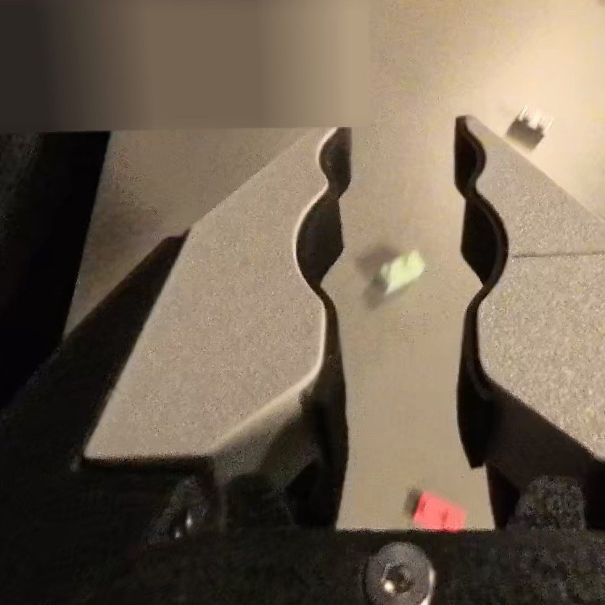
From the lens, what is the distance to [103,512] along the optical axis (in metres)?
0.07

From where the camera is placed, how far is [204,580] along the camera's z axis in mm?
59

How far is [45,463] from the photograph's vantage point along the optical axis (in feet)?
0.24

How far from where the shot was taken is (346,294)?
23.4 centimetres

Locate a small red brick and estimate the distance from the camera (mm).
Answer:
(436, 510), 210 mm

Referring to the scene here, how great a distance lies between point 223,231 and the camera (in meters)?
0.10

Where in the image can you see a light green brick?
(398, 269)

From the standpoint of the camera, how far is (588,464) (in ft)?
0.21

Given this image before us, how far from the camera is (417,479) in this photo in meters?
0.22

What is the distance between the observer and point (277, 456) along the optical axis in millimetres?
77
